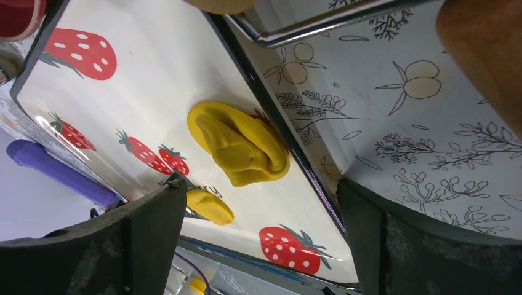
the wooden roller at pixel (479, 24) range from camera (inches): 2
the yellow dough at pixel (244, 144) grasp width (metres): 0.03
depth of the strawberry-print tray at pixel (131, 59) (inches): 6
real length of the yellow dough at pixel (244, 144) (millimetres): 54
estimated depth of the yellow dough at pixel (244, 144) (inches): 5
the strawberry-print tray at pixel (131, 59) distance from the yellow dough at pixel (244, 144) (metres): 0.09
